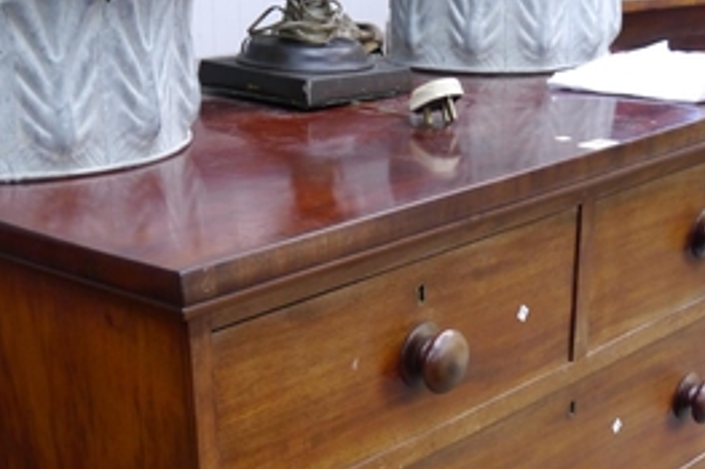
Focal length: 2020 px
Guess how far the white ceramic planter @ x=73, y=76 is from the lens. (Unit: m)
~2.01 metres

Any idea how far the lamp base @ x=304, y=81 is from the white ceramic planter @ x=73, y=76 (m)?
~0.39 metres

